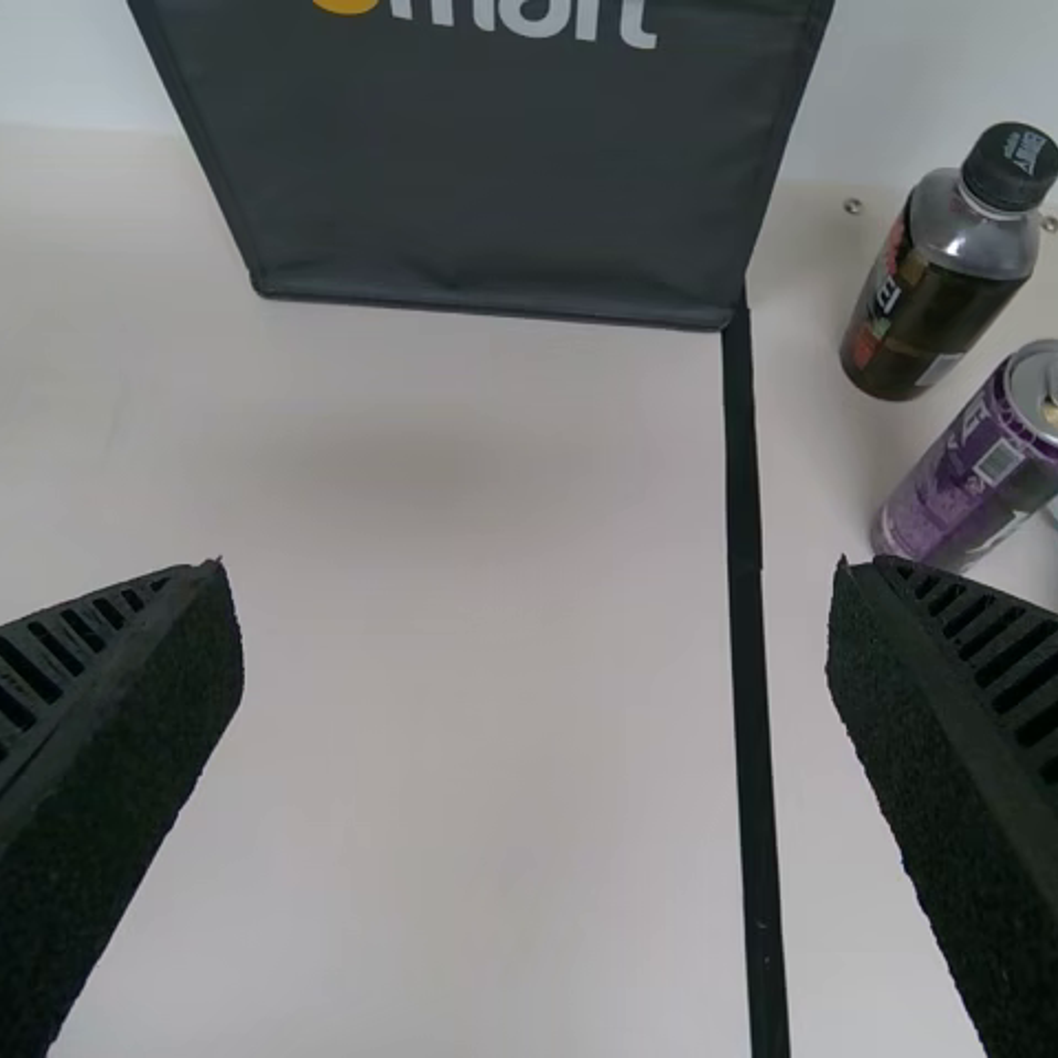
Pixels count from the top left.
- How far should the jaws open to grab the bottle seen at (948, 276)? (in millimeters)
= 69
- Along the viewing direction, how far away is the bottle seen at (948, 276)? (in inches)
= 16.9
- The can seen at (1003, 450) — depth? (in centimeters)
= 36.1
